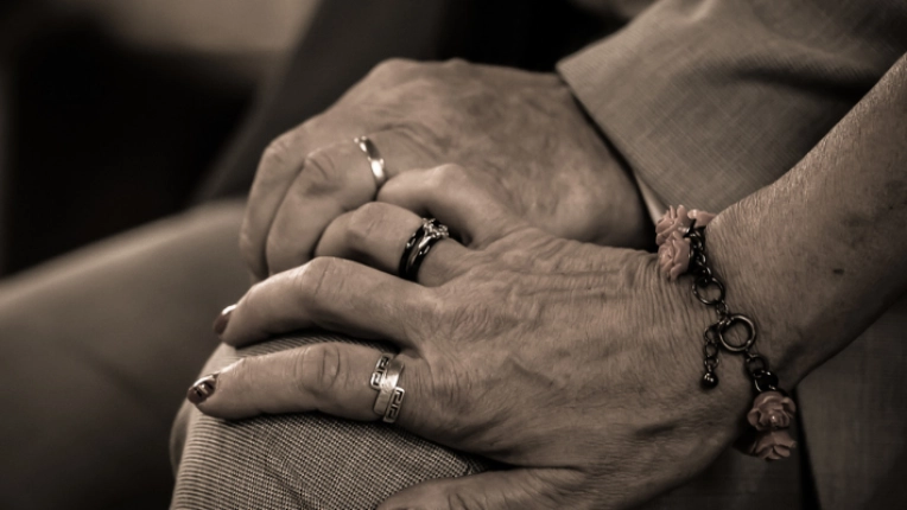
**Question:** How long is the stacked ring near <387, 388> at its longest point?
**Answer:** 0.018 metres.

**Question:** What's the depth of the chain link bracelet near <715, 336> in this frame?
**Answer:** 0.330 metres.

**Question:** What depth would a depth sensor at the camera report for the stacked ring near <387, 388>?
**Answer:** 0.329 metres.

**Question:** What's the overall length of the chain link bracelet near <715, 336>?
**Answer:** 0.074 metres.

